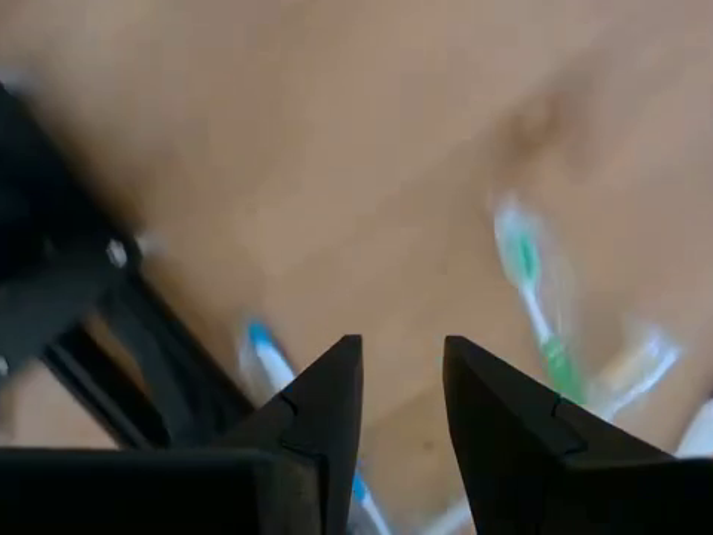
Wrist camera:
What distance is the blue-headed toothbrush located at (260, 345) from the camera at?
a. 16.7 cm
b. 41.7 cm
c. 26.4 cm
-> c
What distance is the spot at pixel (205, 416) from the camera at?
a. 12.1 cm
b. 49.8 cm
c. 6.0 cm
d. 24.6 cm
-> d
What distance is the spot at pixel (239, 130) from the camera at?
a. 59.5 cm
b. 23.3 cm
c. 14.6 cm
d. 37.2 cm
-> b
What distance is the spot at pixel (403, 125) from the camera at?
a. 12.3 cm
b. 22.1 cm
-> b
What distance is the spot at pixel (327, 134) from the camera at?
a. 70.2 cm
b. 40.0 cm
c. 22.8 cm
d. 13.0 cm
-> c
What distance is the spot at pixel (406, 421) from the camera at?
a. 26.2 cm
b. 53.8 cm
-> a
